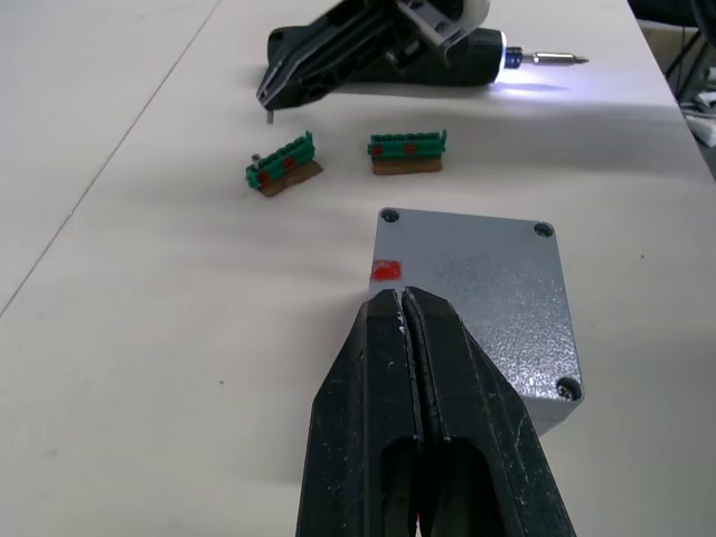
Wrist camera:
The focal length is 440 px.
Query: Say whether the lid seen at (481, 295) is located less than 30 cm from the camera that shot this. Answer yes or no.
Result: yes
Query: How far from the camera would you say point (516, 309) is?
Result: approximately 14.4 cm
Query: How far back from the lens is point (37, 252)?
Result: approximately 22.4 cm
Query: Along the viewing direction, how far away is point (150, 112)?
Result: approximately 29.2 cm
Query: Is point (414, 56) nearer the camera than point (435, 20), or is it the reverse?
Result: point (435, 20)
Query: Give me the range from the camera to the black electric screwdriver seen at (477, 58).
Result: approximately 27.8 cm
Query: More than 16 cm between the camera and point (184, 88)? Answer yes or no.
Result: yes
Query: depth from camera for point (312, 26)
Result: approximately 23.5 cm
